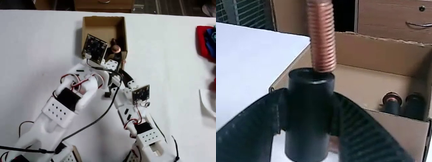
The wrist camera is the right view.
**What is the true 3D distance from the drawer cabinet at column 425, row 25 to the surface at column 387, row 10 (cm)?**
~15.7 cm

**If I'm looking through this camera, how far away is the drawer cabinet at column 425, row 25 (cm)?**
The drawer cabinet at column 425, row 25 sits about 112.9 cm away.

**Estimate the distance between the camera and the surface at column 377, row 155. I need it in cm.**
Looks like 9.3 cm.

